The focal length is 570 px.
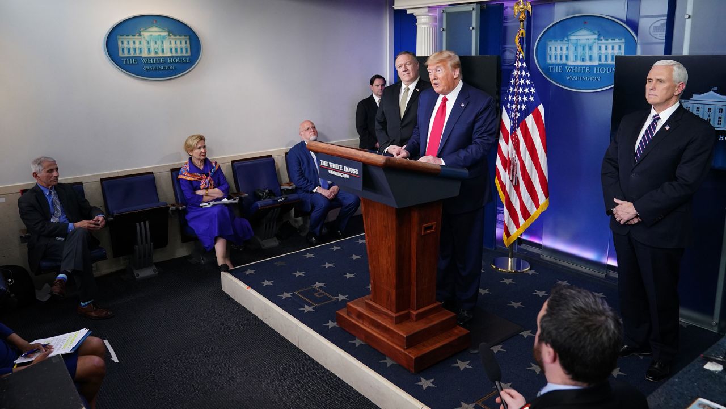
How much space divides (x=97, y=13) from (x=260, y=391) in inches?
161

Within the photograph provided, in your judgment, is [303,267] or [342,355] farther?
[303,267]

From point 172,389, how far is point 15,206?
283cm

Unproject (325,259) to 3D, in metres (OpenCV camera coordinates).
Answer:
(-0.38, 0.56, 5.78)

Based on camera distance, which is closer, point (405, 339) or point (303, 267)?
point (405, 339)

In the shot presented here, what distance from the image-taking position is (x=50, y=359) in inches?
94.7

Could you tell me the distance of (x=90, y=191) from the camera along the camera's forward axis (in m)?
5.75

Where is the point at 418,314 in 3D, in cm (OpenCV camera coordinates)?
(36, 72, 375)

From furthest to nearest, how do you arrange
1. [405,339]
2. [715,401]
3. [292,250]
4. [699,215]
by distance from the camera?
1. [292,250]
2. [699,215]
3. [405,339]
4. [715,401]

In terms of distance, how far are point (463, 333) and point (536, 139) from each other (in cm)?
215

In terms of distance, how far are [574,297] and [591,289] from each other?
3487mm

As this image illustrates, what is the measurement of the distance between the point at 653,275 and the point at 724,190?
1.13 metres

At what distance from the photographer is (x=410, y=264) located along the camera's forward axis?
368 cm

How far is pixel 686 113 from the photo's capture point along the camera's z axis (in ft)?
11.2

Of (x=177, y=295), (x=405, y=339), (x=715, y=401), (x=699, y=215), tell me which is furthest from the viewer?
(x=177, y=295)

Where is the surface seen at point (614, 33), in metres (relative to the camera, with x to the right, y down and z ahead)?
(2.16, -1.47, 4.95)

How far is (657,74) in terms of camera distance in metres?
3.40

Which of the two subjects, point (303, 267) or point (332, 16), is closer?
point (303, 267)

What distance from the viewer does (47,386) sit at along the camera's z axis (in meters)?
2.20

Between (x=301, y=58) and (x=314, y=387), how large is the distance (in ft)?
14.9

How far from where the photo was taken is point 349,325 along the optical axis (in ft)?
13.6

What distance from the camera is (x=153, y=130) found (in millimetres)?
6074

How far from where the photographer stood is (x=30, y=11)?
525cm
